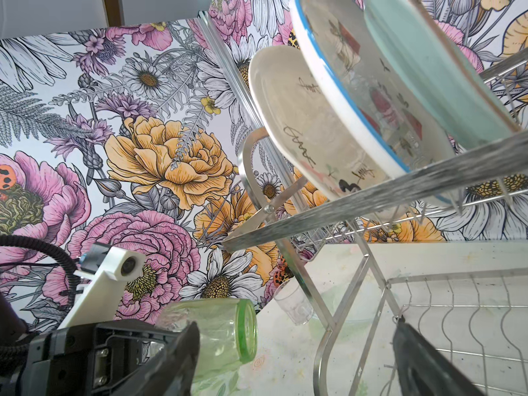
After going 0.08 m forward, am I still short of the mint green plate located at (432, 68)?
no

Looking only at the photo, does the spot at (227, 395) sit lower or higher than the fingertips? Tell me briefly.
The spot at (227, 395) is lower in the photo.

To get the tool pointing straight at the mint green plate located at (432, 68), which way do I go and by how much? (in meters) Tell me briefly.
Roughly 0.06 m to the right and 0.10 m up.

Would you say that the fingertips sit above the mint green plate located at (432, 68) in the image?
No.

